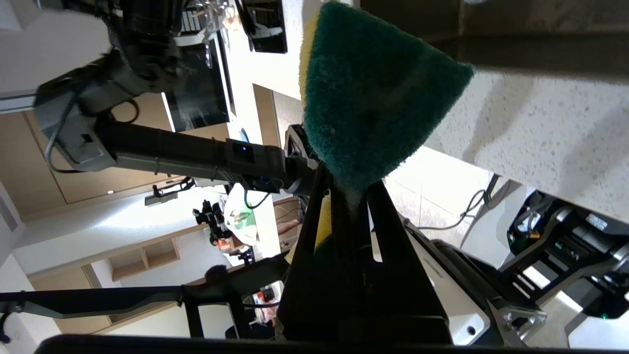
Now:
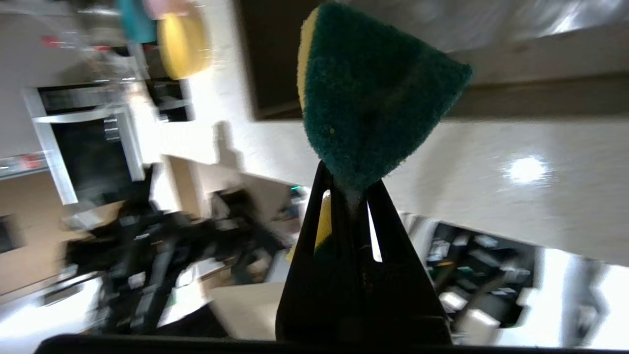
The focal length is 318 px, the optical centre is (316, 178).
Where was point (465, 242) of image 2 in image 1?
[562, 217]
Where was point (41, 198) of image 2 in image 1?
[144, 115]
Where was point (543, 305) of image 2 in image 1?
out of view
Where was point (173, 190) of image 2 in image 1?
[257, 121]
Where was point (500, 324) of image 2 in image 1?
[583, 312]
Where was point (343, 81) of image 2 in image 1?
moved
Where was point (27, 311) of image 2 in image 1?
[136, 208]
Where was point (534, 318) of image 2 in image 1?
out of view
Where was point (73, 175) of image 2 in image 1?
[171, 98]
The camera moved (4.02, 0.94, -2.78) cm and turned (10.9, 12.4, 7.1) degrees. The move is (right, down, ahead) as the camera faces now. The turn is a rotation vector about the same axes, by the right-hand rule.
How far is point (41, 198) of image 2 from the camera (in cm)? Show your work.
Same point in image 1: (144, 115)
Lens distortion: small
With the camera's turn undone = (144, 115) rotated by (-10.9, -12.4, -7.1) degrees = (41, 201)
Shift in y = 201 − 198 = 3 px, too small to triangulate
Depth ≈ 271.7 cm
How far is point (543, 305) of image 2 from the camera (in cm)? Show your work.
Same point in image 1: out of view, so can't triangulate
Depth ≈ 85.6 cm
